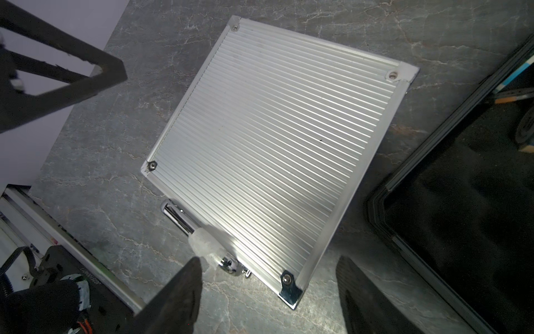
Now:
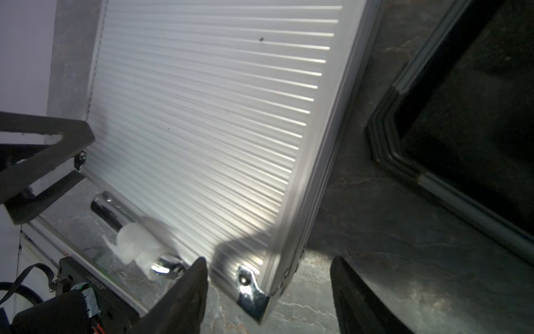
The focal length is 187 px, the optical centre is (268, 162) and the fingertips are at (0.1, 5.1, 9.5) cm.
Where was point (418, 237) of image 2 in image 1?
[384, 274]
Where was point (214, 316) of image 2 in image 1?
[220, 320]
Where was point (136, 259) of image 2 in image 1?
[205, 256]
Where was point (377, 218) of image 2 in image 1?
[361, 258]
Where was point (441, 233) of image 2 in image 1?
[398, 274]
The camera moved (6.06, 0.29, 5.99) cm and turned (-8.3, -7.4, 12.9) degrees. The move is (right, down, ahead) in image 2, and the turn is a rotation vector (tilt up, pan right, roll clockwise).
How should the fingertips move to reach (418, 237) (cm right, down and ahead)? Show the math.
Same point in image 1: (384, 274)
Lens distortion: small, but non-square pixels can throw off triangulation
Estimated depth ≈ 11.4 cm
Right of the camera ≈ 9.1 cm
Down from the camera ≈ 4.3 cm
From the fingertips = (right, down, depth) - fingertips = (9.1, 4.3, 11.4) - (0.1, 5.1, 9.5) = (9.0, -0.8, 1.9) cm
Would the fingertips close on that exact spot? no
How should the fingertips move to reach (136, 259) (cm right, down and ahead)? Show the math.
Same point in image 1: (205, 256)
Lens distortion: small
With the camera's turn undone = (205, 256) rotated by (8.3, 7.4, -12.9) degrees = (251, 230)
Shift in x = 251 - 136 = 115 px
Pixels from centre = 251 - 268 = -17 px
Depth = (focal length × move right - pixels from centre × move ahead) / shift = (187 × 6.06 - (-17) × 5.99) / 115 = (1133.22 - (-101.83)) / 115 = 1235.05 / 115 = 10.7 cm
Right of the camera ≈ -7.6 cm
Down from the camera ≈ 5.2 cm
From the fingertips = (right, down, depth) - fingertips = (-7.6, 5.2, 10.7) - (0.1, 5.1, 9.5) = (-7.7, 0.1, 1.2) cm
Would the fingertips close on that exact spot? no
